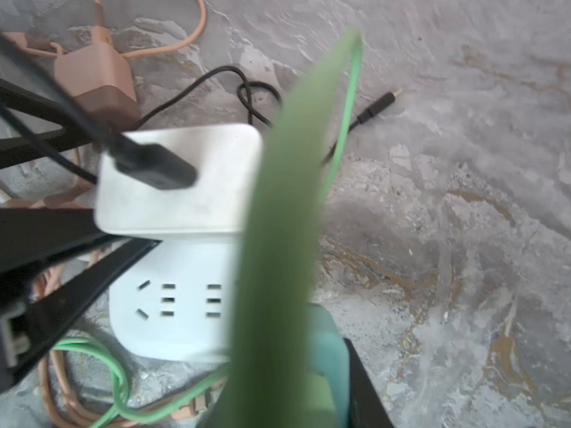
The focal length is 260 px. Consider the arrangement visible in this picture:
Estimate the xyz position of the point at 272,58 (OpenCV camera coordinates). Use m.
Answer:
(-0.009, -0.100, 0.176)

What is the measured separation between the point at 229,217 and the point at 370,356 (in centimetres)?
12.5

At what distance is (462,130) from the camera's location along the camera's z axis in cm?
15.6

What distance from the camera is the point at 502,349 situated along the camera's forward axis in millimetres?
144

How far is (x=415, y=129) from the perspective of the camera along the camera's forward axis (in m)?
0.160

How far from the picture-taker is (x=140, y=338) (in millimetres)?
139

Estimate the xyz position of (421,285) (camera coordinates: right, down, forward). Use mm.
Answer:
(78, 39, 152)

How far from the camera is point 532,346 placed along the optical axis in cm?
14.2

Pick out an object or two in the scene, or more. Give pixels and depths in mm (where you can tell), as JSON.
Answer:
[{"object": "white plug", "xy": [217, 199], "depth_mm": 79}, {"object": "white socket", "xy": [175, 301], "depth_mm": 138}, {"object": "green cable", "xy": [288, 220]}, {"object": "teal plug", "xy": [331, 342]}]

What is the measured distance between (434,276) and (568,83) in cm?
13.3

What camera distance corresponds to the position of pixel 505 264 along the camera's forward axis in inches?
5.78

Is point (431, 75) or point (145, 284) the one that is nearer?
point (145, 284)

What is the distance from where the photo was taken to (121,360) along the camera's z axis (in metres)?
0.172

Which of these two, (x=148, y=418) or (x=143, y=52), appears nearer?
(x=148, y=418)

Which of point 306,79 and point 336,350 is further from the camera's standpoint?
point 306,79

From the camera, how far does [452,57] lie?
160 millimetres

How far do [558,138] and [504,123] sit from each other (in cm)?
3.0

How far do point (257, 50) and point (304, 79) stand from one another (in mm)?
40
